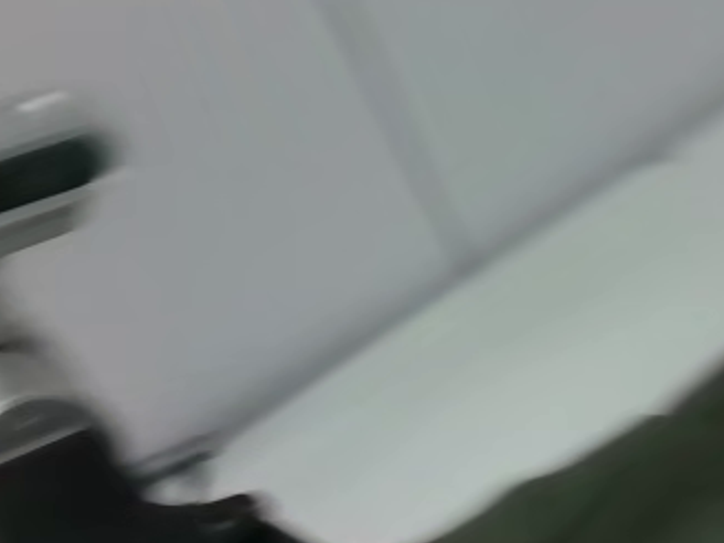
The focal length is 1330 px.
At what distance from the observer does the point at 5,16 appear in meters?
0.820

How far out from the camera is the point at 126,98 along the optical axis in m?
0.855

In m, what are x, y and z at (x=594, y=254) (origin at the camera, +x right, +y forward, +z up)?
(0.155, 0.882, 0.011)

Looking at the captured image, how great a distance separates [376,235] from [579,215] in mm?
152

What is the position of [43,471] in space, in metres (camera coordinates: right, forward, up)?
(-0.104, 0.443, -0.065)

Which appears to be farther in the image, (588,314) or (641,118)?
(641,118)

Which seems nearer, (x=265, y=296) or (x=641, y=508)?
(x=641, y=508)

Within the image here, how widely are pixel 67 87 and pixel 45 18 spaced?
0.142 ft

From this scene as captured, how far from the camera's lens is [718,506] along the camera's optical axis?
1.839ft

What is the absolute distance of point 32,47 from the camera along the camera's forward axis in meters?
0.829

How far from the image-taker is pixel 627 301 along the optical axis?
2.610ft

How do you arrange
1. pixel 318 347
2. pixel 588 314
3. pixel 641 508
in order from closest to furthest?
pixel 641 508 < pixel 588 314 < pixel 318 347

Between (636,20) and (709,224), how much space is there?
0.638 ft

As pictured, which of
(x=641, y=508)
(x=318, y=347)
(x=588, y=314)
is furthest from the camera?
(x=318, y=347)

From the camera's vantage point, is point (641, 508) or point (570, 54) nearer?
point (641, 508)

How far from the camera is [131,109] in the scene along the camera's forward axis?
858mm

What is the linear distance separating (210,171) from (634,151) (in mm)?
317

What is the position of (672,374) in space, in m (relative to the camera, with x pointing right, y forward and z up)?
(0.162, 0.692, -0.054)

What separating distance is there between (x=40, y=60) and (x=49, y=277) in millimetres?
138

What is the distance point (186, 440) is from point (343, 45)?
290 mm

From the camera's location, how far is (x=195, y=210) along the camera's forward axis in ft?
2.908

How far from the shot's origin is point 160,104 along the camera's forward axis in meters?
0.862

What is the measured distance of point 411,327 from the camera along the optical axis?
3.051 feet
